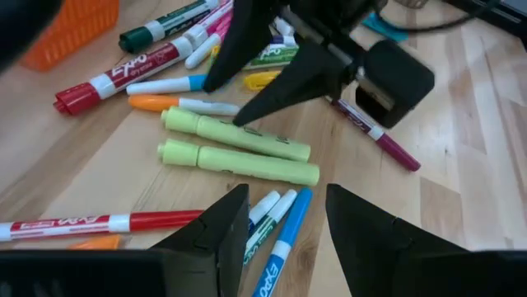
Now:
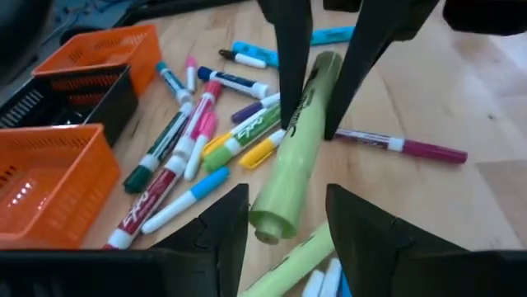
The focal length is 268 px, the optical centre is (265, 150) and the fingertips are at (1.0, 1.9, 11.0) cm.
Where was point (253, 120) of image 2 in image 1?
[271, 48]
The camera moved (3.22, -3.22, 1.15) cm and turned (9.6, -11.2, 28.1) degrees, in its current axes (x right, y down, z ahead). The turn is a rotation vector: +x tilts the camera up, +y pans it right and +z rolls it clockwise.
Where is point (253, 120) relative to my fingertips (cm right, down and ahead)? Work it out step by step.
Same point in image 1: (271, 48)
Lens distortion: small
Without the rotation = (271, 48) rotated by (-9.6, 11.2, -28.1) degrees = (284, 91)
Shift in x = 284 − 253 = 31 px
Pixels from centre = 284 − 265 = 19 px
Depth = (focal length × move right − pixels from centre × move ahead) / shift = (268 × 3.22 − 19 × 1.15) / 31 = (862.96 − 21.85) / 31 = 841.11 / 31 = 27.1 cm
Right of the camera = (x − centre x) × depth / focal length = (253 − 265) × 27.1 / 268 = -1.2 cm
Down from the camera = (y − centre y) × depth / focal length = (120 − 150) × 27.1 / 268 = -3.0 cm
Offset = (right, down, depth) − fingertips = (-1.2, -3.0, 27.1) − (1.0, 1.9, 11.0) = (-2.2, -4.9, 16.1) cm
Would closing now pinch that exact spot? no
